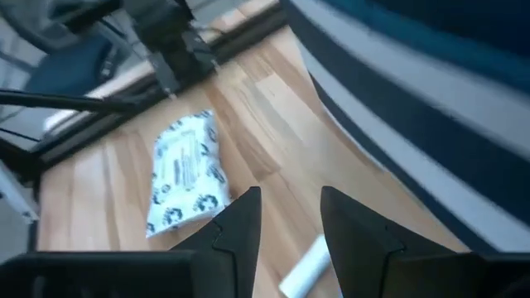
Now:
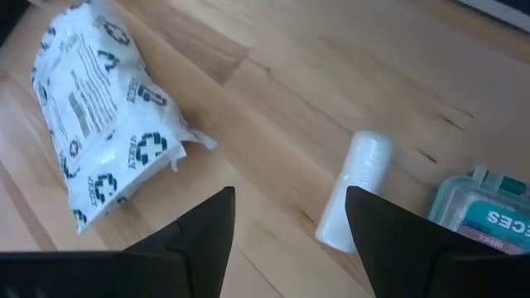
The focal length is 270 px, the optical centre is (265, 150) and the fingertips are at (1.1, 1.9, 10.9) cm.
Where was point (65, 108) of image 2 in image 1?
[169, 165]
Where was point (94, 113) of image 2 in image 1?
[185, 174]
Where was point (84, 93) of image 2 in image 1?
[184, 162]
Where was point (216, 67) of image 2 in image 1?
[258, 171]
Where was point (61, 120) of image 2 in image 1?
[164, 171]
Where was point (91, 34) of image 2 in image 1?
[200, 133]
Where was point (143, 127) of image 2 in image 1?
[208, 191]
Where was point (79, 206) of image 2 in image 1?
[153, 221]
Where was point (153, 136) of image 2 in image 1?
[212, 197]
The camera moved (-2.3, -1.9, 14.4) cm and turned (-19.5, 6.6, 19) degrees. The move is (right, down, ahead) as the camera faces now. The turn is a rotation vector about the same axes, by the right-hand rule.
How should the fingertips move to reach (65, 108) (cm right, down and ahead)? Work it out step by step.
Match in image 1: (169, 165)
Lens distortion: small
Corrected for the turn = (169, 165) rotated by (19.5, -6.6, -19) degrees = (126, 110)
Disparity in x = 126 - 65 = 61 px
Pixels from centre = 126 - 265 = -139 px
Depth = (focal length × move right - pixels from centre × move ahead) / disparity = (270 × (-2.3) - (-139) × 14.4) / 61 = (-621 - (-2001.6)) / 61 = 1380.6 / 61 = 22.6 cm
Right of the camera ≈ -17.0 cm
Down from the camera ≈ -3.6 cm
From the fingertips = (right, down, depth) - fingertips = (-17.0, -3.6, 22.6) - (1.1, 1.9, 10.9) = (-18.1, -5.5, 11.7) cm
Would closing now pinch that exact spot? no
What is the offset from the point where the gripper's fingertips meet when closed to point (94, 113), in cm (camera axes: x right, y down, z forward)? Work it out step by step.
Match in image 1: (185, 174)
Lens distortion: small
Corrected for the turn = (185, 174) rotated by (19.5, -6.6, -19) degrees = (146, 113)
Disparity in x = 146 - 94 = 52 px
Pixels from centre = 146 - 265 = -119 px
Depth = (focal length × move right - pixels from centre × move ahead) / disparity = (270 × (-2.3) - (-119) × 14.4) / 52 = (-621 - (-1713.6)) / 52 = 1092.6 / 52 = 21.0 cm
Right of the camera = (x - centre x) × depth / focal length = (94 - 265) × 21.0 / 270 = -13.3 cm
Down from the camera = (y - centre y) × depth / focal length = (113 - 150) × 21.0 / 270 = -2.9 cm
From the fingertips = (right, down, depth) - fingertips = (-13.3, -2.9, 21.0) - (1.1, 1.9, 10.9) = (-14.4, -4.8, 10.1) cm
Would closing now pinch that exact spot? no
